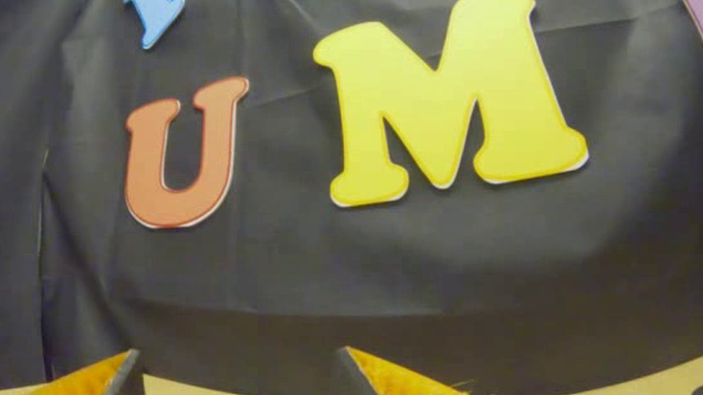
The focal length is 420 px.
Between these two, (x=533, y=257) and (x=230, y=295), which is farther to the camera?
(x=230, y=295)

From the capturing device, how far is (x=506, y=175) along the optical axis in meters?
0.498

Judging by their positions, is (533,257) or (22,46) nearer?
(533,257)

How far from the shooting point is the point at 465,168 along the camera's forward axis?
523 mm

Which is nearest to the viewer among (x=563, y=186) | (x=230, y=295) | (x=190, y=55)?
(x=563, y=186)

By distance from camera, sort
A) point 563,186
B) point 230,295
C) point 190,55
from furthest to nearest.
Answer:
point 190,55 → point 230,295 → point 563,186

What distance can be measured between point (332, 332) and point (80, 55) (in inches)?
45.26

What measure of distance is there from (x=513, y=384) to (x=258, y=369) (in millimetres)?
383

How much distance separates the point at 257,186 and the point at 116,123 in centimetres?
52.6

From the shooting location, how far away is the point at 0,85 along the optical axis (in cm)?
80.2

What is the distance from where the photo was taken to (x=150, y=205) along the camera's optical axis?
29.60 inches

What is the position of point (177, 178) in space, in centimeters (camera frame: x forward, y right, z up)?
(73.9, -33.0, 3.9)

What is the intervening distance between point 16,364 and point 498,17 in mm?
1293

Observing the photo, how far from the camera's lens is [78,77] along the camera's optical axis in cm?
97.4

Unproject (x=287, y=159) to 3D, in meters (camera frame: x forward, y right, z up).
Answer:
(0.641, -0.099, 0.067)

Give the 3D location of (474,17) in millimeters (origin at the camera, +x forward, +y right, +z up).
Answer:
(551, 202, 296)

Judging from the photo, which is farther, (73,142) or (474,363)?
(73,142)

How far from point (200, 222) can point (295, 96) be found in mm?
300

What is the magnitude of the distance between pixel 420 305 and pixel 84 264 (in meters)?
0.748

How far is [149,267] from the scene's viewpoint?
712mm

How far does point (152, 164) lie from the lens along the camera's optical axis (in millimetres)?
775

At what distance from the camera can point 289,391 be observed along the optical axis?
0.567 m

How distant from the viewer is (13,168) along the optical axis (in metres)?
0.813
